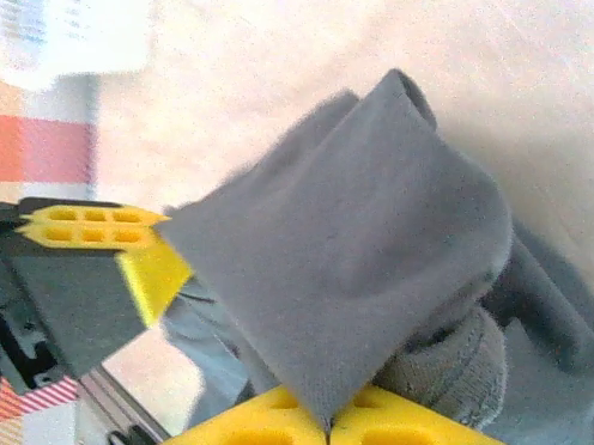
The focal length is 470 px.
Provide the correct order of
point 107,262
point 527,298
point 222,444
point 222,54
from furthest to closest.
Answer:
point 222,54 > point 527,298 > point 107,262 > point 222,444

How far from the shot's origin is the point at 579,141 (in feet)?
0.68

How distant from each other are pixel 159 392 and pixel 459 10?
1.586ft

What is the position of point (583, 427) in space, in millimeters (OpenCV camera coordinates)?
(116, 83, 182)

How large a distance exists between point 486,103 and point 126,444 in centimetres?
56.1

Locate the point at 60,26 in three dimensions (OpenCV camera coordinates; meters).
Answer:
(-0.211, -0.175, 0.430)

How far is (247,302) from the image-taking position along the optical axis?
10.1 centimetres

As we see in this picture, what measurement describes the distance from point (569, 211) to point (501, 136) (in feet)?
0.17

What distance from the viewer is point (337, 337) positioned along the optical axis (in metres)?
0.09

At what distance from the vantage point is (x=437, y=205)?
0.11 meters

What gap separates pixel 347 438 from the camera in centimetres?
6.7

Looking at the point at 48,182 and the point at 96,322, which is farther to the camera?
the point at 48,182

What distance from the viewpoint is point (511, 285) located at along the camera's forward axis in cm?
20.4

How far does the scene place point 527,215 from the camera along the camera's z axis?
0.23 meters

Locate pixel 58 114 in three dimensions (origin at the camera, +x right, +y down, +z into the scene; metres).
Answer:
(-0.334, -0.152, 0.674)

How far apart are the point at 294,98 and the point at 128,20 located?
0.818 ft

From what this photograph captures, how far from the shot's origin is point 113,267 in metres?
0.17

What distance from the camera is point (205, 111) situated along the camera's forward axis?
443 millimetres

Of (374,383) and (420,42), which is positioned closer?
(374,383)

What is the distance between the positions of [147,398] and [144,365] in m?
0.04

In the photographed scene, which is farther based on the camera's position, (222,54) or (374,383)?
(222,54)

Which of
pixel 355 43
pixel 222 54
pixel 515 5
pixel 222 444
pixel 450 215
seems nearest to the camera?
pixel 222 444

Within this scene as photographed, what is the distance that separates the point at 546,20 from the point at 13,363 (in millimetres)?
271
